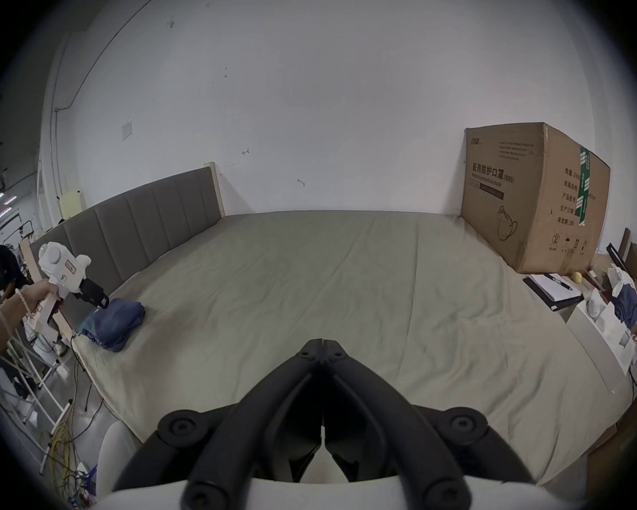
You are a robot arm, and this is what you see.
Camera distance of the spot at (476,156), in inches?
27.8
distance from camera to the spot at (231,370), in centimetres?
30.7
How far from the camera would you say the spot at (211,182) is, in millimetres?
1133
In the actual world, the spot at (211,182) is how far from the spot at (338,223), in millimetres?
860
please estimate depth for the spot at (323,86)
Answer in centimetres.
81.7
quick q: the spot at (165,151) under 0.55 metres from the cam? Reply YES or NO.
NO.
